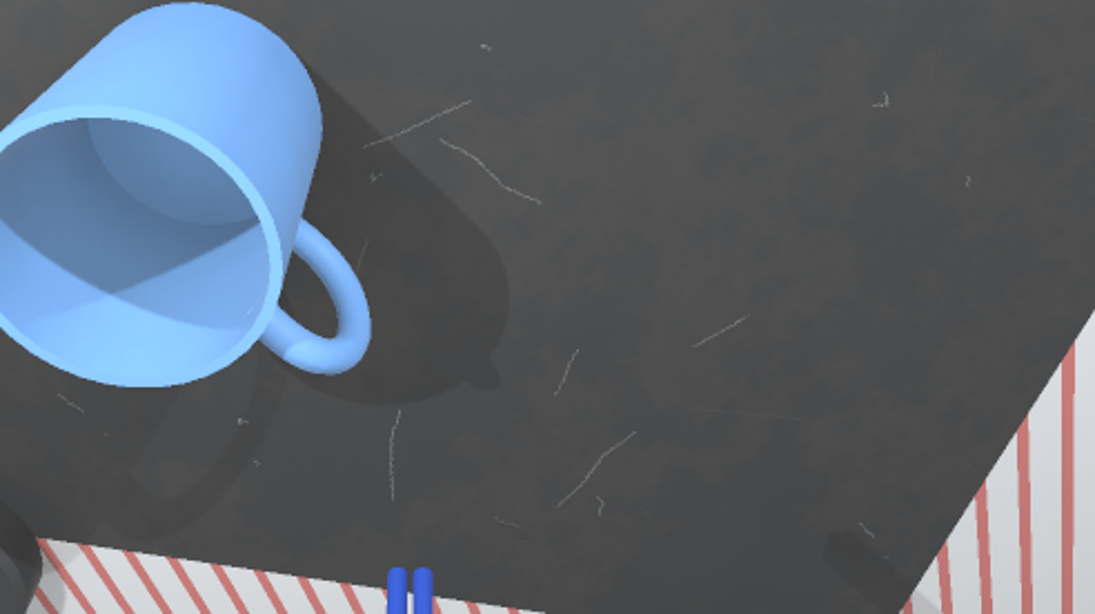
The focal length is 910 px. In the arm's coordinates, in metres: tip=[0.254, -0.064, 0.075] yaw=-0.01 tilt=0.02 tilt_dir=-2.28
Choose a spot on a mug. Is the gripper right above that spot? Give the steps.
Mug: pixel (154, 214)
Spot straight below the gripper: (422, 154)
Error right in the image ~ -0.089 m
Error up in the image ~ -0.021 m
Image right, in the arm's axes = (cos(yaw), sin(yaw)) = (cos(-0.01), sin(-0.01)) = (1.000, -0.010)
Image up, in the arm's axes = (-sin(yaw), cos(yaw)) = (0.010, 1.000)
Move = error right * image right + error up * image up = -0.089 * (1.000, -0.010) + (-0.021) * (0.010, 1.000) = (-0.089, -0.020) m
New position = tip + move = (0.254, -0.064) + (-0.089, -0.020) = (0.165, -0.084) m
Distance to move = sqrt((-0.089)**2 + (-0.020)**2) = 0.091 m
Lined up (within 0.02 m)? 0.091 >= 0.02, so no
